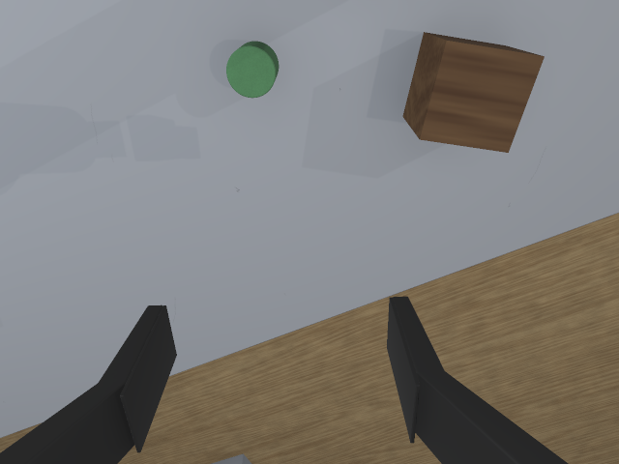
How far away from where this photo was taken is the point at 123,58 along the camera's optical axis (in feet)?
0.860

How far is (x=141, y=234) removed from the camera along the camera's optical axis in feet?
1.047

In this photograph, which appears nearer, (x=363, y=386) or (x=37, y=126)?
(x=37, y=126)

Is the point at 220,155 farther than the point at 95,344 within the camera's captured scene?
No

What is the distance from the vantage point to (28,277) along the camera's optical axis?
33.7 centimetres

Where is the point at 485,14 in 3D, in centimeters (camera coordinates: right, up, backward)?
(9.9, 12.3, -25.0)

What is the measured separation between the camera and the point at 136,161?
0.293 meters

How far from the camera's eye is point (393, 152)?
0.289 meters

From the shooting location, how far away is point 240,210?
31.0cm

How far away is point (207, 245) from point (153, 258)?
0.043 m

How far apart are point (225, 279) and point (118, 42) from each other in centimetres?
17.4

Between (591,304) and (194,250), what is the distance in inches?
56.50

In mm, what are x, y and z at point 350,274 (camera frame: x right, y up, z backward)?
(31, -32, -335)

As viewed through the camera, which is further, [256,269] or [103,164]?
[256,269]

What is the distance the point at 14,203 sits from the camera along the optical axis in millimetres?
308

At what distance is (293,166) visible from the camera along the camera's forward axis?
294 mm

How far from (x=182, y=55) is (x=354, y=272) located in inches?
7.38
